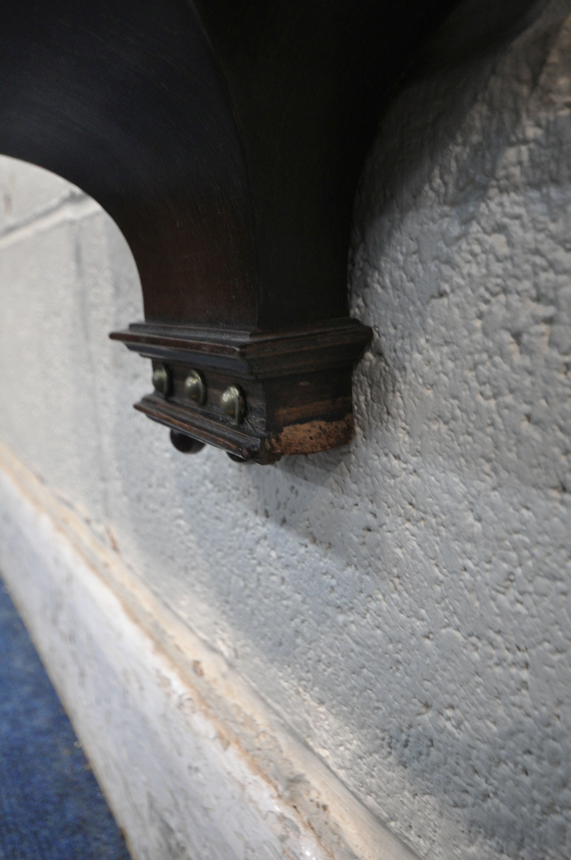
At what distance from the camera does the moulded wooden base block at [263, 378] appear in m? Reply in plain English. -> It's 0.263 metres away.
